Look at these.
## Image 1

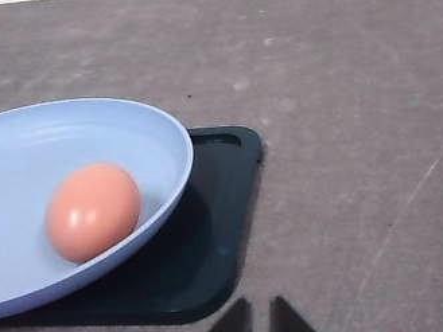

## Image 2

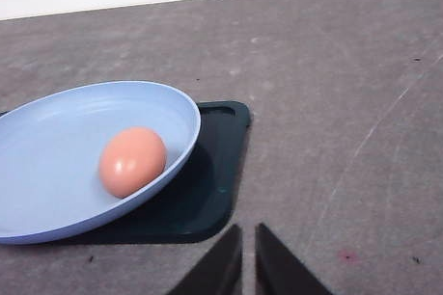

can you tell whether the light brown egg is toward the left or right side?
Left.
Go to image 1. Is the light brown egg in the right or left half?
Left.
